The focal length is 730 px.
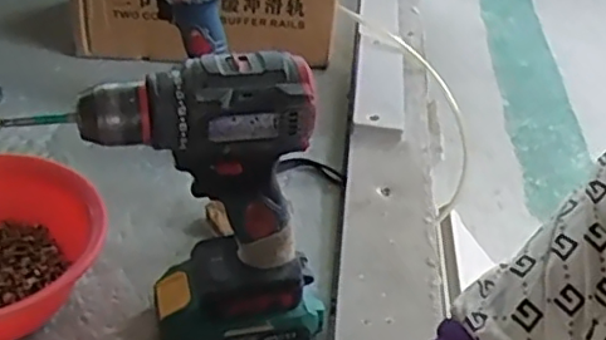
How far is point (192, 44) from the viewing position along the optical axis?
2.216 ft

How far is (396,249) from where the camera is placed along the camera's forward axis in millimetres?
634

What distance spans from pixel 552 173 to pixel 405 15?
116.1 centimetres

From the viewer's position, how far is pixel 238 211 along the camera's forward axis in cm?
48.9

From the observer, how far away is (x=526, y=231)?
1.90m

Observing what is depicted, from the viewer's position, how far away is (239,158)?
0.46 metres

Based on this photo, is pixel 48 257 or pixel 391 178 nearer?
pixel 48 257

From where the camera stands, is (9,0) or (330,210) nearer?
(330,210)

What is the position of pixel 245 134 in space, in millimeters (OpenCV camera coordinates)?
(-35, -21, 441)

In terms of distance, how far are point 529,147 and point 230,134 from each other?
5.681 ft

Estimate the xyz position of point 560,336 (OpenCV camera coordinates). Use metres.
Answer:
(0.129, 0.084, 0.377)

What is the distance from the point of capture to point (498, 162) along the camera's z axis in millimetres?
1987

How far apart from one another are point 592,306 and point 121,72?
2.002 ft

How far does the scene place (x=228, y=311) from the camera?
1.704 ft

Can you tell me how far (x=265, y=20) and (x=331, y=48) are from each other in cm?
9.5

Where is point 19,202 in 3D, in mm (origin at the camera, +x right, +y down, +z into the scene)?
(-235, 27, 595)

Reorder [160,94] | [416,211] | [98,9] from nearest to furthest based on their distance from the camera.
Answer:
[160,94] < [416,211] < [98,9]

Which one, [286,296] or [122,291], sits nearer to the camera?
[286,296]

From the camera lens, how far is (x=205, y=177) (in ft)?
1.53

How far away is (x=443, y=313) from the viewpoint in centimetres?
59.0

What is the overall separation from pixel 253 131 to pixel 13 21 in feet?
1.92

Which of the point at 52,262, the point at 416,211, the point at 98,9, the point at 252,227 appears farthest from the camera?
the point at 98,9

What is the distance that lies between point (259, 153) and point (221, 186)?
0.04 metres
